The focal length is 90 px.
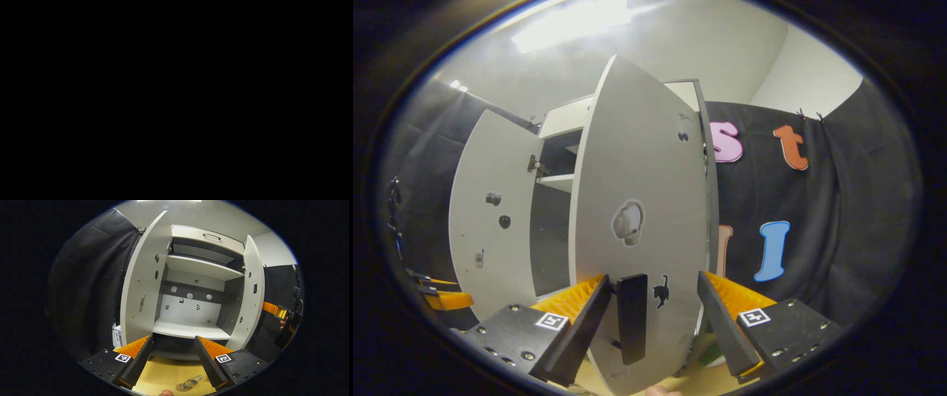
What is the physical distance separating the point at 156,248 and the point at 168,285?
1.451 feet

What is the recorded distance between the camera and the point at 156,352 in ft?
1.41

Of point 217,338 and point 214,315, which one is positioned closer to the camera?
point 217,338

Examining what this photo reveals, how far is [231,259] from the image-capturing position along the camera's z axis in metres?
0.49

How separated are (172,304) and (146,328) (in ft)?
1.30

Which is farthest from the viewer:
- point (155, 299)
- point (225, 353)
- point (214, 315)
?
point (214, 315)

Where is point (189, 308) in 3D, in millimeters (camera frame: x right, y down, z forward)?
(116, 88, 670)

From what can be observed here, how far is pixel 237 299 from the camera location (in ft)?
1.42

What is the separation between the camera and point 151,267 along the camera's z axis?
0.24 meters

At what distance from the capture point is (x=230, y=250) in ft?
1.21

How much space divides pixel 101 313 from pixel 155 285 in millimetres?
551

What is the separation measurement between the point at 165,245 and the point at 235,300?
0.53 m

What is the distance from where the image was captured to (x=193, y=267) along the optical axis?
1.685 feet

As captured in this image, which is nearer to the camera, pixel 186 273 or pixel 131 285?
pixel 131 285

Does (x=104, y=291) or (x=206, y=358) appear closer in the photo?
(x=206, y=358)

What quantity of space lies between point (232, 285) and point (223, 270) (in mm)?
173

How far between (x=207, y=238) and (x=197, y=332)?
24.57 inches

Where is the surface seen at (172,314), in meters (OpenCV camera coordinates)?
(-0.014, 0.137, 0.684)

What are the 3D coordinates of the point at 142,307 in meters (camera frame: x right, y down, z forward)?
(-0.094, 0.028, 0.240)

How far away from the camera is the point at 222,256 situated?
0.49m

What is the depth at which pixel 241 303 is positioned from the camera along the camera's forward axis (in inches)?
14.98

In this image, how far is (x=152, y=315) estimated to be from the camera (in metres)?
0.36

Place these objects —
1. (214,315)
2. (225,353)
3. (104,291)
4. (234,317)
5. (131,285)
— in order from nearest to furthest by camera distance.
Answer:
(225,353)
(131,285)
(234,317)
(104,291)
(214,315)
